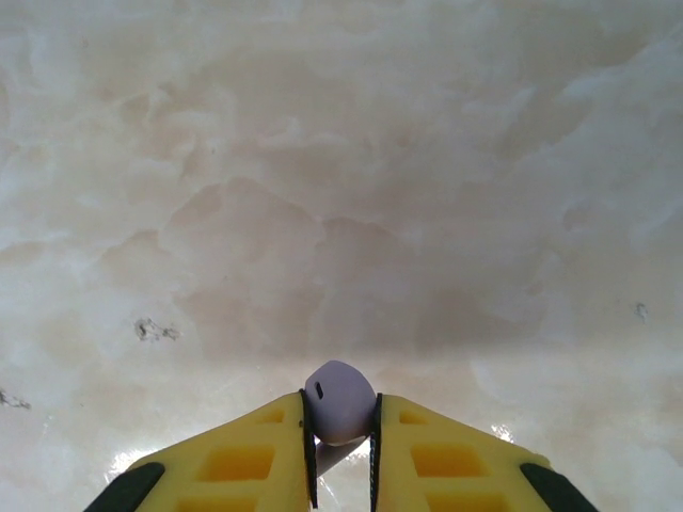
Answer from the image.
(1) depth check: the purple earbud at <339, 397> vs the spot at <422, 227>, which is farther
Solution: The spot at <422, 227>.
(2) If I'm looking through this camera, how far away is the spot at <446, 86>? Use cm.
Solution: About 12.3 centimeters.
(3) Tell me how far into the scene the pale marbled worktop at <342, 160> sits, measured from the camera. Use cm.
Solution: About 12.6 centimeters.
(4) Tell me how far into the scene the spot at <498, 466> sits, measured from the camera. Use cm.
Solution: About 6.2 centimeters.
